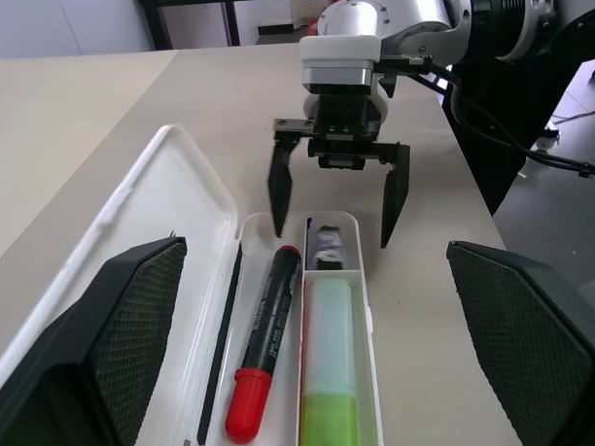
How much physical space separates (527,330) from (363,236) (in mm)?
232

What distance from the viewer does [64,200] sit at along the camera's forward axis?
37.2 centimetres

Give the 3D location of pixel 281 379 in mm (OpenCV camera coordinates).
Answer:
(-9, 92, 223)

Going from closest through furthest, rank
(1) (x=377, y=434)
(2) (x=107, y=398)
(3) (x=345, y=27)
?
(2) (x=107, y=398) < (1) (x=377, y=434) < (3) (x=345, y=27)

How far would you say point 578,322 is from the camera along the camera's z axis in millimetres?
61

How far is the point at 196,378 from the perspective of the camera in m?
0.206

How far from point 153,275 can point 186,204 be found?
16.6 cm

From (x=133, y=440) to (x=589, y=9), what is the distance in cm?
37.5

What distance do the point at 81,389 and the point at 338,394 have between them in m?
0.160

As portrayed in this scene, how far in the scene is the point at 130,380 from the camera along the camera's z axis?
2.66 inches

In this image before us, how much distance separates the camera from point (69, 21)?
2.801 ft

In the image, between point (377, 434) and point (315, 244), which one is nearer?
point (377, 434)

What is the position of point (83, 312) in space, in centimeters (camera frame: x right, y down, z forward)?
(-3.5, 1.5, 6.2)

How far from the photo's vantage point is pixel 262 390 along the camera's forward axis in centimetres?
20.7

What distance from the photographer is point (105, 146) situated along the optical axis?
451 mm

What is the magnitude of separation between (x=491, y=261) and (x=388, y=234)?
19.1 centimetres

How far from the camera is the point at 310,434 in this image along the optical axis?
0.182 m

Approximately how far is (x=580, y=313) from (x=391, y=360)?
0.174 m

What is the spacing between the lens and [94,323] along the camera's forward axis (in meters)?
0.060

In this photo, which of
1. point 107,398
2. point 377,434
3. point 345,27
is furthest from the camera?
point 345,27

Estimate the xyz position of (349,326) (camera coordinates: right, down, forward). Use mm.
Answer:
(30, 61, 224)

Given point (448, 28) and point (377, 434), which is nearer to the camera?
point (377, 434)

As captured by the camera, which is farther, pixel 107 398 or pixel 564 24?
pixel 564 24
